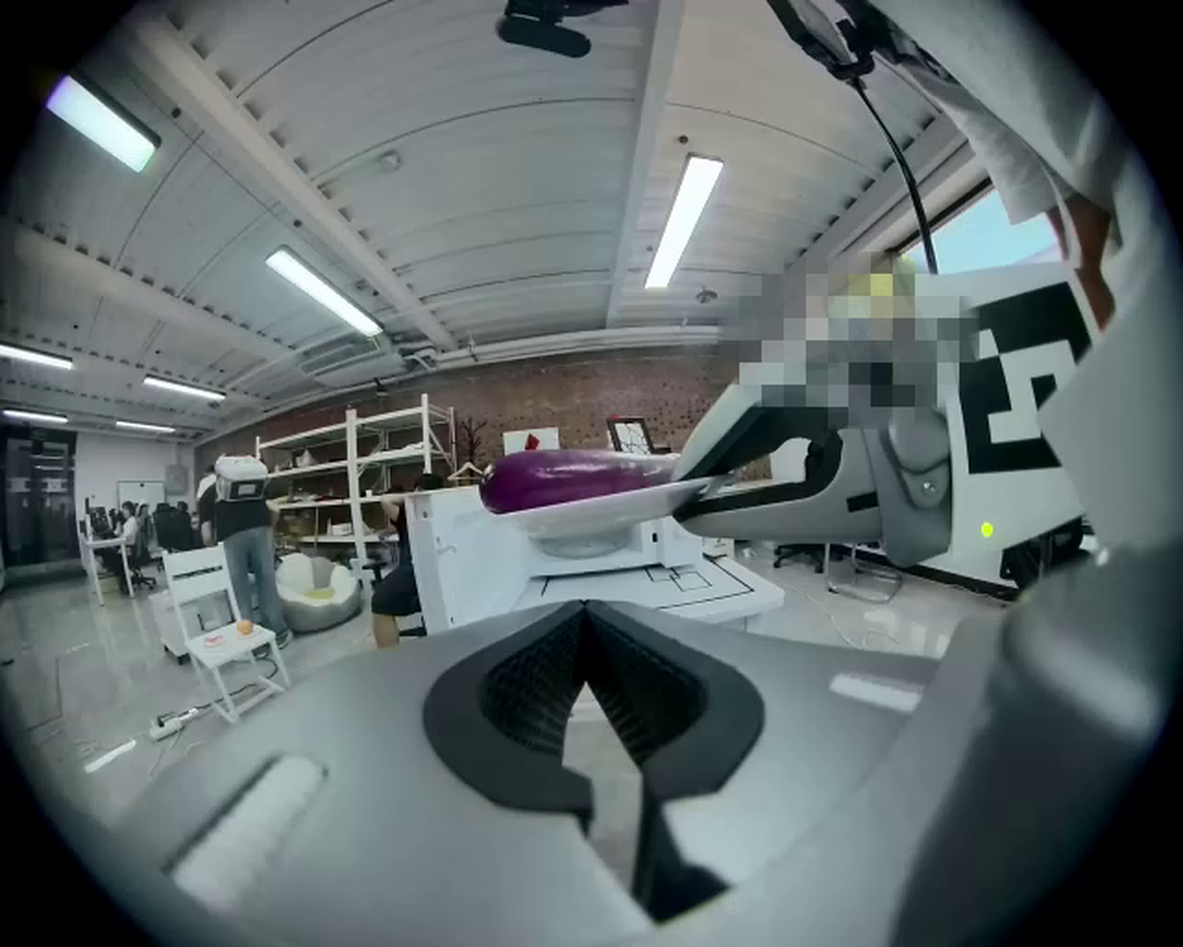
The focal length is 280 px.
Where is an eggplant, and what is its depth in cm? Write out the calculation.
Location: (520, 481)
Endpoints: (574, 449), (582, 499)
Size in the image = sqrt((582 - 574)**2 + (499 - 449)**2) = 51 px
True size ~ 3.1 cm
Distance = focal length * true size / size in the image = 280 * 3.1 / 51 = 17.0 cm
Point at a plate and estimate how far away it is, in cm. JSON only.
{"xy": [601, 515], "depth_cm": 15.4}
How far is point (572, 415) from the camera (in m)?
3.23
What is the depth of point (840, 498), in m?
0.10
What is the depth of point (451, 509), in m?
0.35
